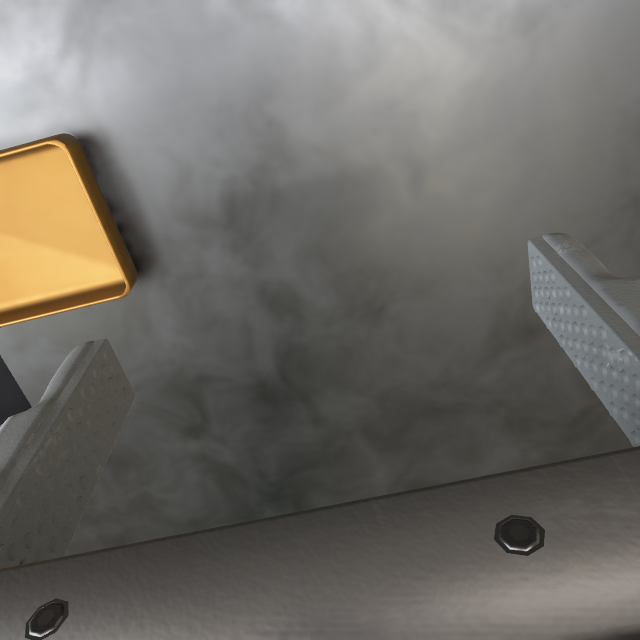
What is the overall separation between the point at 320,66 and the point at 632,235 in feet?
0.809

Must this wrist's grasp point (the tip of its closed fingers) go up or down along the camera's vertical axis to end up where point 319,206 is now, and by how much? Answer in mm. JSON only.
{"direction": "up", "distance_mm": 78}

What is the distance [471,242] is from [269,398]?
20.0cm

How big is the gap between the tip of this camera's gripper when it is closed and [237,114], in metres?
0.254

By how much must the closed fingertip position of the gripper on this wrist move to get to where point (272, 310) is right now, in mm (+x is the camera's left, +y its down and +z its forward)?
(35, -8, 278)

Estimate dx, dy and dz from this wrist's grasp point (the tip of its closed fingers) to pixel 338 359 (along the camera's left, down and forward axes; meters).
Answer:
(-0.015, 0.030, 0.299)

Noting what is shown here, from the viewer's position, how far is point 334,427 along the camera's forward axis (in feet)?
1.589

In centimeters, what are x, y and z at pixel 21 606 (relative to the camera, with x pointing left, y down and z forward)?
(3.3, 3.2, 6.4)

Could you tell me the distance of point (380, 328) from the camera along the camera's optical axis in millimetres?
439

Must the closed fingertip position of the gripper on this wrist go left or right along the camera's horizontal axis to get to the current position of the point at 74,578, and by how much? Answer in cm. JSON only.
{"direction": "left", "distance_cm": 2.8}

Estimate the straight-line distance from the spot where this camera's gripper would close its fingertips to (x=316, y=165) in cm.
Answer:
24.9

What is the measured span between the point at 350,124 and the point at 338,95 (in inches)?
0.75

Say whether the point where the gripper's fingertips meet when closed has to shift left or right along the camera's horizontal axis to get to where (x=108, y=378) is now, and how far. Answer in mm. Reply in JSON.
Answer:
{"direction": "left", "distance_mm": 55}

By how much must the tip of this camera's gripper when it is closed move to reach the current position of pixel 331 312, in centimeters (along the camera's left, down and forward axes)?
(-0.9, -0.6, 27.9)

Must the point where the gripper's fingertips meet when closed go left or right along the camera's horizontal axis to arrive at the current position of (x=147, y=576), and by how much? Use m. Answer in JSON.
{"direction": "left", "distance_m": 0.019}

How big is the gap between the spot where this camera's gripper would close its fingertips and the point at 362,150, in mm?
251

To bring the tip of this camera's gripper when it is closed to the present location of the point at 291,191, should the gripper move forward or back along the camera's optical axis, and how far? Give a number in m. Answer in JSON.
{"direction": "forward", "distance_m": 0.235}

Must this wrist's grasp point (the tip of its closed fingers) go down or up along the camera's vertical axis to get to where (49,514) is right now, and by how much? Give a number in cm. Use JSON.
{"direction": "down", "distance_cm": 3.8}

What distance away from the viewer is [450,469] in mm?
509

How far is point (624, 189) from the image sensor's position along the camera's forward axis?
1.280 ft
